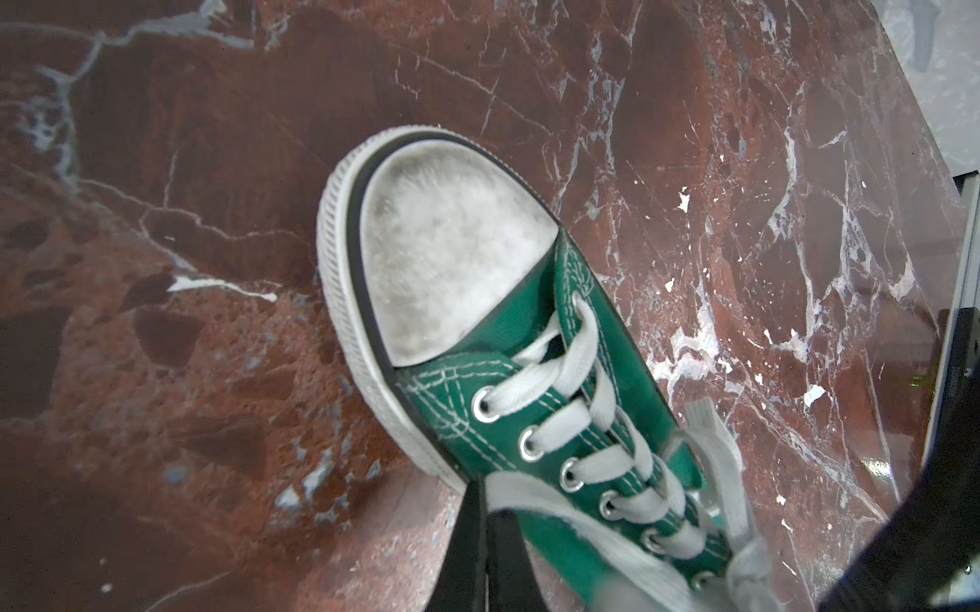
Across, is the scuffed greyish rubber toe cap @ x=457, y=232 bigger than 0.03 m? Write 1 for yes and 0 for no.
1

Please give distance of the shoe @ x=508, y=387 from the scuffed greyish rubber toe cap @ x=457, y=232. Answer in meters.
0.042 m

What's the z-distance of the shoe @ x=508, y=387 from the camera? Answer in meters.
0.094 m

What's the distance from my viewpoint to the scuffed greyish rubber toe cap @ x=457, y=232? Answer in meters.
0.094 m

